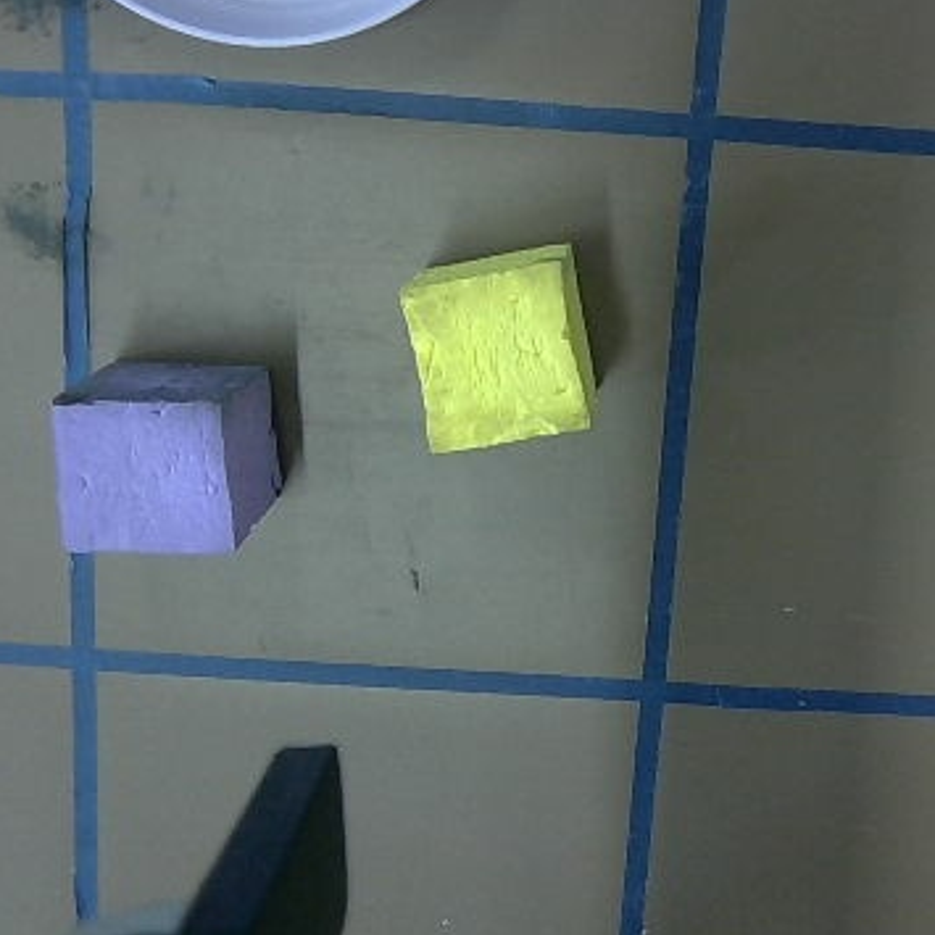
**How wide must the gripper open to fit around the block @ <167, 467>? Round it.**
Close to 3 inches.

